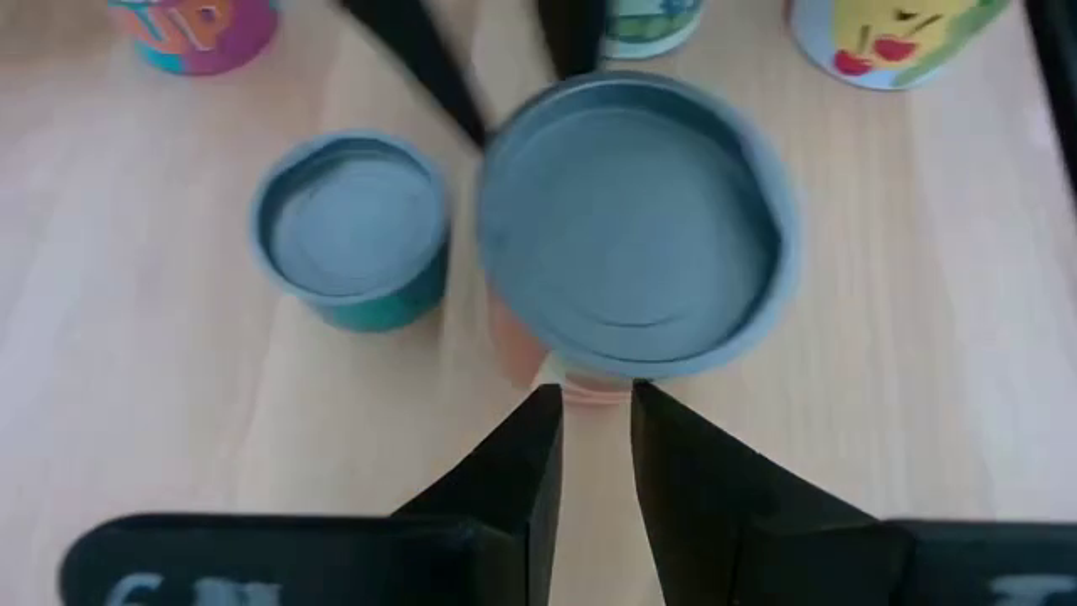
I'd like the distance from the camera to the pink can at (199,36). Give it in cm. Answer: 21.3 cm
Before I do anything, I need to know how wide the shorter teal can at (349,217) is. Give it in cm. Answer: 6.4 cm
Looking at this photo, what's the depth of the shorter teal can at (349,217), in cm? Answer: 18.6 cm
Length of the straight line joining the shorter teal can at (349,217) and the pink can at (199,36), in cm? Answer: 10.7 cm
